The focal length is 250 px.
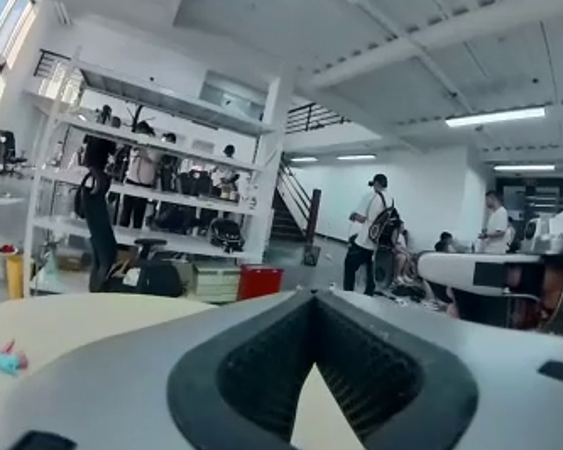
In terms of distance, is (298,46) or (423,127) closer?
(298,46)

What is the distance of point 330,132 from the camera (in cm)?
499.3

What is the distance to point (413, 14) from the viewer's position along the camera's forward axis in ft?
4.905

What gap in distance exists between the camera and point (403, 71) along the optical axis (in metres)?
2.404

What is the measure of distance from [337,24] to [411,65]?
1.004 m

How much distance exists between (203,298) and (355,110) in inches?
129.18

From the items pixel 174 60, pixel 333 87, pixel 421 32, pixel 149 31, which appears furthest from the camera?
pixel 174 60

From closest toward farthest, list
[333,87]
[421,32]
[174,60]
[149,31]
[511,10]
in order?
[511,10], [421,32], [149,31], [333,87], [174,60]

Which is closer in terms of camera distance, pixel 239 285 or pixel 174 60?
pixel 239 285

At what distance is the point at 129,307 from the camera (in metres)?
0.777

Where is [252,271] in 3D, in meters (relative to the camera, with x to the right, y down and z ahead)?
(-0.259, 0.422, 2.342)

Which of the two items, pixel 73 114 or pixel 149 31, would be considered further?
pixel 149 31

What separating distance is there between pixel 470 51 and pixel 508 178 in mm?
4222

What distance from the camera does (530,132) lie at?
2.860m

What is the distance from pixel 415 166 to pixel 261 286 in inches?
155.91

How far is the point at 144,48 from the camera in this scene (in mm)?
5734

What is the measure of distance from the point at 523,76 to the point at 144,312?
363.5 centimetres

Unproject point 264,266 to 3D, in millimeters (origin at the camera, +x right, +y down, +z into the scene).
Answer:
(-159, 391, 2439)

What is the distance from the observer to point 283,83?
2799 millimetres

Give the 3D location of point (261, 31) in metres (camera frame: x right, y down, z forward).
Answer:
(-0.264, -2.041, 2.227)

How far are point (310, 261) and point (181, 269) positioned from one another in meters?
2.172

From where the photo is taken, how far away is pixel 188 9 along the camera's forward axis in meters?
1.981

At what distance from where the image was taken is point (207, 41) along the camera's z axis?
2.319 meters
